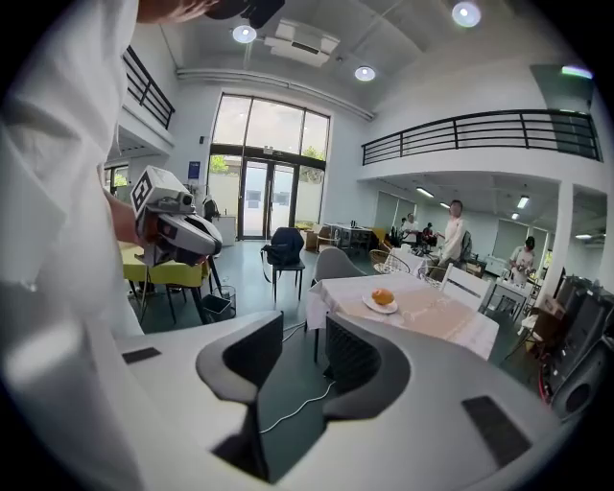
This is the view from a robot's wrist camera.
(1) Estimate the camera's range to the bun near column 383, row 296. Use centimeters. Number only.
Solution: 52.6
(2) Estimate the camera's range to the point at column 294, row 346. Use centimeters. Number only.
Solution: 110.8
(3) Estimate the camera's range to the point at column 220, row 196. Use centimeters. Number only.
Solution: 355.0
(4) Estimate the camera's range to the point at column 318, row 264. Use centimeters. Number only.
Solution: 118.9
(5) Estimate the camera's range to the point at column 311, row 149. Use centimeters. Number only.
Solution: 416.0
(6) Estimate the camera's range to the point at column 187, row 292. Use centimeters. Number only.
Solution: 146.2
